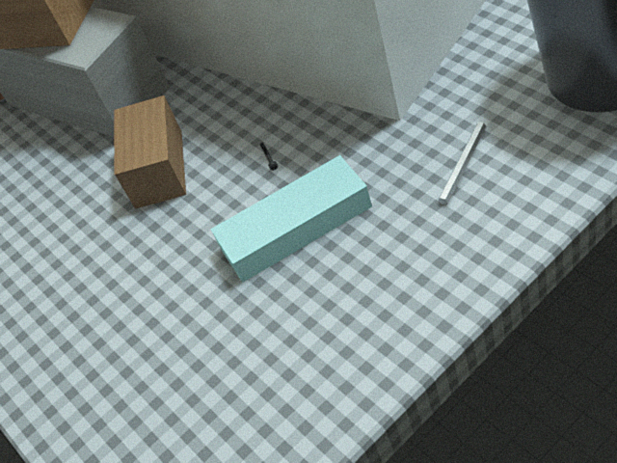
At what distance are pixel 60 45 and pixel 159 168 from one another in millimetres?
115

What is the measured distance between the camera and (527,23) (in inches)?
23.07

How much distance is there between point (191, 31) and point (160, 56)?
0.187 ft

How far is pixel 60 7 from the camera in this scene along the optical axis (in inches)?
22.21

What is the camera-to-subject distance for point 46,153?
2.031 feet

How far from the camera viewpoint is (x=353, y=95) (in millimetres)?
565

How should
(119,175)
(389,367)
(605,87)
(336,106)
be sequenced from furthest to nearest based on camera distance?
(336,106) → (119,175) → (605,87) → (389,367)

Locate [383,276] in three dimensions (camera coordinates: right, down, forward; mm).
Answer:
(41, 25, 486)

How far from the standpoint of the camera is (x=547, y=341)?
1268 millimetres

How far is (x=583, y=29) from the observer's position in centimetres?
46.7

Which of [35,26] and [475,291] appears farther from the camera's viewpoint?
[35,26]

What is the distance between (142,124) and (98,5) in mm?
142

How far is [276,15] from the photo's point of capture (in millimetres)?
545

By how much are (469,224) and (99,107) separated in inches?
10.21

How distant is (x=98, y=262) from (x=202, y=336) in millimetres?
96

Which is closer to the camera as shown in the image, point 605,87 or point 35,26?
point 605,87

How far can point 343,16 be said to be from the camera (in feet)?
1.678

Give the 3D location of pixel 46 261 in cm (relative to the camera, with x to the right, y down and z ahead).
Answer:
(-16.4, 1.9, 55.3)

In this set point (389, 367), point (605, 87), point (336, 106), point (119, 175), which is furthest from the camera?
point (336, 106)

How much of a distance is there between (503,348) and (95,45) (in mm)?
871

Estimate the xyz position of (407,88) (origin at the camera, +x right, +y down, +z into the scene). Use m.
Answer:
(0.062, -0.089, 0.552)

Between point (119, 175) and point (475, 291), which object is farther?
point (119, 175)

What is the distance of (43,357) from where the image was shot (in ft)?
1.661
